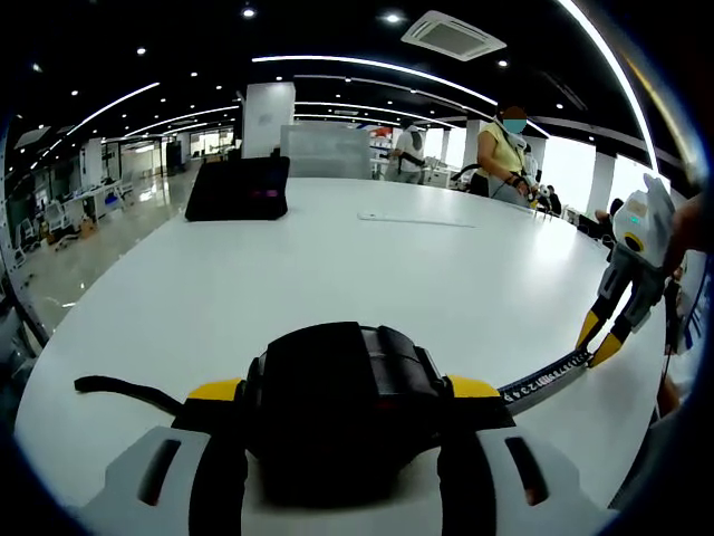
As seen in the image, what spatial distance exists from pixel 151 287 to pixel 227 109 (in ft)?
21.22

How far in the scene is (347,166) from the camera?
1.11 metres

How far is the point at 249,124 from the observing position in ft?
13.29

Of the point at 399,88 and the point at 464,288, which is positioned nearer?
the point at 464,288

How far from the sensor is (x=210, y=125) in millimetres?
4439

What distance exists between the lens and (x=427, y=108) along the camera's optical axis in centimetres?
514.4

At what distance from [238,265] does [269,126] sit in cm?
527.8

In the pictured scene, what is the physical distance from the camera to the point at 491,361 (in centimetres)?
17.5

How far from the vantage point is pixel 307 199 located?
626 millimetres

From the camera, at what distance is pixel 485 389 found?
0.08m

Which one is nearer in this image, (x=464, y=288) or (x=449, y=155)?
(x=464, y=288)

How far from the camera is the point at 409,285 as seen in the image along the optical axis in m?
0.28

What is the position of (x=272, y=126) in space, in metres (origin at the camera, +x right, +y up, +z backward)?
(-1.708, 3.153, -4.213)

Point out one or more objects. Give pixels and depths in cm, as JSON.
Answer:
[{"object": "tape measure", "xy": [341, 375], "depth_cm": 6.5}]

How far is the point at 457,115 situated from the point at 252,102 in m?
5.35

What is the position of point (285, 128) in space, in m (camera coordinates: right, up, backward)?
(-0.326, 0.703, -0.973)

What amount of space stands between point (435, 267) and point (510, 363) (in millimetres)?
183

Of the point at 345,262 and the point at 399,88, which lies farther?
the point at 399,88
